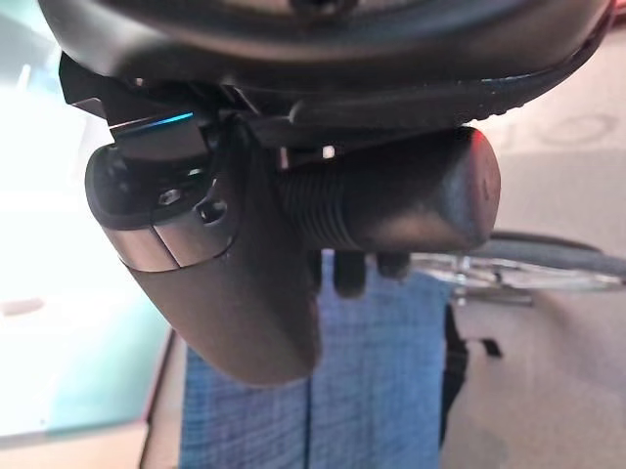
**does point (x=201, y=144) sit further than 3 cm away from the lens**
Yes

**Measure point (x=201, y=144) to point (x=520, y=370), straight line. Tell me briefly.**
Around 77.1 cm, point to point.

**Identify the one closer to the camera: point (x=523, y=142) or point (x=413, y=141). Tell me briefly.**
Point (x=413, y=141) is nearer the lens.

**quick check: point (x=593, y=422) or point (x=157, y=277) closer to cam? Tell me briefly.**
That's point (x=157, y=277).

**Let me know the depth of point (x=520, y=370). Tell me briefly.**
Maybe 61.2 cm.

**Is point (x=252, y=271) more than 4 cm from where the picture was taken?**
Yes

